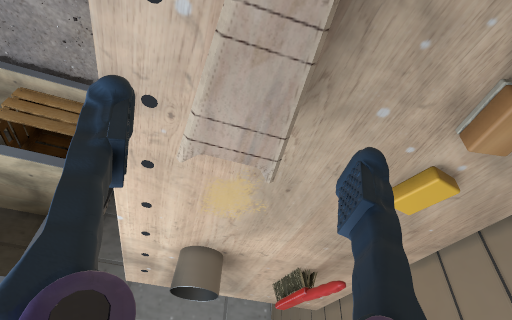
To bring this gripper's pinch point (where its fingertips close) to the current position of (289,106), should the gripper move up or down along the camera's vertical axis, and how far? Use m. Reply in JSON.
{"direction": "up", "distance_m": 0.031}

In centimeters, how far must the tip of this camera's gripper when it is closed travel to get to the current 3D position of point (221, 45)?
8.9

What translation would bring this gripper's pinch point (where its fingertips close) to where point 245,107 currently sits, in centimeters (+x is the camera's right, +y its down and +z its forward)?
(-0.4, -3.1, 8.5)

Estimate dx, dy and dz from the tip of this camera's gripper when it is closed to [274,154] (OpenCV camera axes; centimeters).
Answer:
(2.0, 0.5, 11.4)

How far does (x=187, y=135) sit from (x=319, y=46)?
124mm

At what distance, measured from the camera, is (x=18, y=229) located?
128.7 cm

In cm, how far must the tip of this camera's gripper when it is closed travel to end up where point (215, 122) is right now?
10.0

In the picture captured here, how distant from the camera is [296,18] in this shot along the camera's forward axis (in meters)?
0.180

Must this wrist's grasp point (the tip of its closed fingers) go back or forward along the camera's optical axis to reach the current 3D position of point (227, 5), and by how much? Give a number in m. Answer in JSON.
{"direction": "forward", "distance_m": 0.042}

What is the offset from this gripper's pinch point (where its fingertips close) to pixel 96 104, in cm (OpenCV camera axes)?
(-5.3, -1.0, -3.3)

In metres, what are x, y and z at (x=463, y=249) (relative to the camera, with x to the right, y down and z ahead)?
(0.386, 0.166, 0.531)

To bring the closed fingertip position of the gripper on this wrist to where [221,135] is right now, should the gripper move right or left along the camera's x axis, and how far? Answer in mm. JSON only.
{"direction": "left", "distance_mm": 25}

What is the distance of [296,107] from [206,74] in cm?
7.2

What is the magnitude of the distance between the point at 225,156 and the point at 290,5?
129 mm

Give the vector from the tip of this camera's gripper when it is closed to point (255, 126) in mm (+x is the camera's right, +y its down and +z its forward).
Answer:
(4, -17, 96)

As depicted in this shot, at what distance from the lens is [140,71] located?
0.972ft

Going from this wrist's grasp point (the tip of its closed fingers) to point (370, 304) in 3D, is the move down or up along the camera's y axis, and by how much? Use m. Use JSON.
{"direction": "down", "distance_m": 0.050}

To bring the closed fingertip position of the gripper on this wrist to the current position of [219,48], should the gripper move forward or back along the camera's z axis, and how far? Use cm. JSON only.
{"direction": "forward", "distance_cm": 5.7}

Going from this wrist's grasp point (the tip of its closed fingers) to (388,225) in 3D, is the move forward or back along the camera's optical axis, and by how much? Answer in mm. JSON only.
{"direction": "back", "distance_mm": 35}

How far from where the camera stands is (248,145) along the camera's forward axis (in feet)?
0.799
